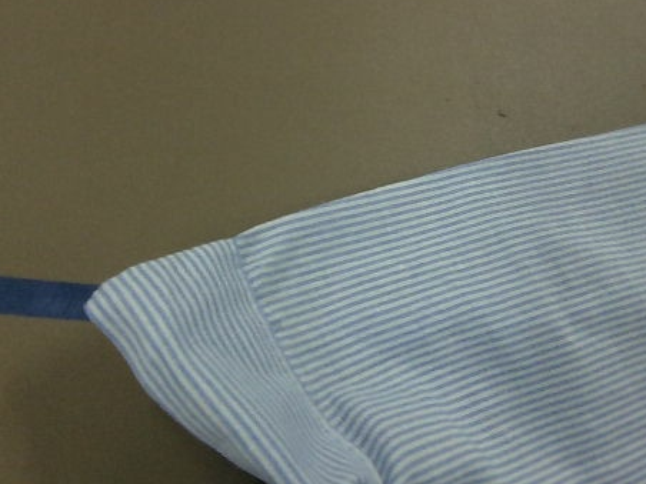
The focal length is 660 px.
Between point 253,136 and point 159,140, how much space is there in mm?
28

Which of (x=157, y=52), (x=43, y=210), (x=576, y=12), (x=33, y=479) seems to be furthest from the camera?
(x=576, y=12)

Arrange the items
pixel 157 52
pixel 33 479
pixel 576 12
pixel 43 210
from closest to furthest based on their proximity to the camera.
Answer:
pixel 33 479, pixel 43 210, pixel 157 52, pixel 576 12

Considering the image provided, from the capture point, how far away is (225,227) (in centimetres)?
18.9

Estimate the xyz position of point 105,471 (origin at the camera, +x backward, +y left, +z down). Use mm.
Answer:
(-159, 52, 55)

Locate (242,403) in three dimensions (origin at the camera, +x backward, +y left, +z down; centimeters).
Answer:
(-16.3, 2.0, 3.9)

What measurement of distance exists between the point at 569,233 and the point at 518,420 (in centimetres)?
6.6

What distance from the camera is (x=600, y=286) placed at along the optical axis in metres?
0.22

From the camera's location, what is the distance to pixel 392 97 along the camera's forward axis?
22.0 cm

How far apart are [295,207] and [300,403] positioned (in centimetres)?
5.7

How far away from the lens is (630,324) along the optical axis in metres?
0.21

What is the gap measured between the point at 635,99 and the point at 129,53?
18.4 centimetres

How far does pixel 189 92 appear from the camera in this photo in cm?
20.0

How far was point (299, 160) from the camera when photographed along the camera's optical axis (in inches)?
7.98

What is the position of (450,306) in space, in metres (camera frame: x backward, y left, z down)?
(-0.198, -0.038, 0.019)

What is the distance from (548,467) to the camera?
7.43 inches

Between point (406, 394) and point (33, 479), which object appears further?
point (406, 394)

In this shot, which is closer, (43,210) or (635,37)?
(43,210)

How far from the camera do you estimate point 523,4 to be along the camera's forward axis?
9.91 inches

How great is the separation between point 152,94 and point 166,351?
0.260 feet

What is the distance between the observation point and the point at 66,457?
0.16m

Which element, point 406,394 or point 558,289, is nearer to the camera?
point 406,394

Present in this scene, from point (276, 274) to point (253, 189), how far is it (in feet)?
0.09
